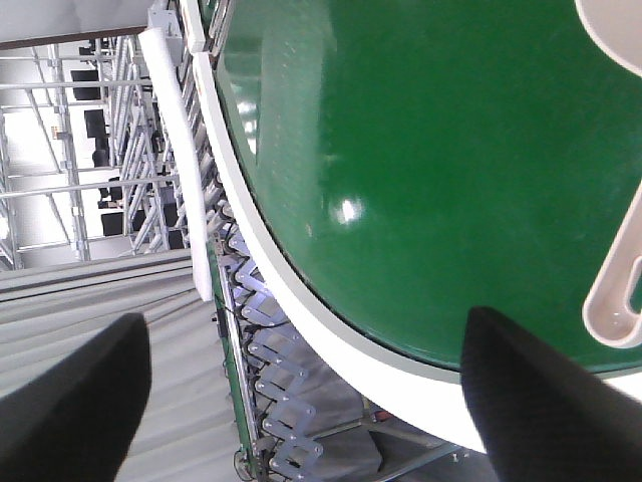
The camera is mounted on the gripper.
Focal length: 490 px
Seen from the camera, the grey pleated sheet @ column 111, row 286 lies at a depth of 209 centimetres.
In camera coordinates, the spot at column 161, row 27 has a depth of 174 centimetres.
In this photo, of the spot at column 320, row 251 and the long white bar @ column 186, row 171, the more distant one is the long white bar @ column 186, row 171.
Comparing how far the spot at column 248, row 158 and the spot at column 529, row 124 are from the camera, the farther is the spot at column 248, row 158.
From the camera's viewpoint, the farther of the spot at column 585, row 242 and the spot at column 542, row 383 is the spot at column 585, row 242.
The spot at column 630, row 425 is at a depth of 7 centimetres.
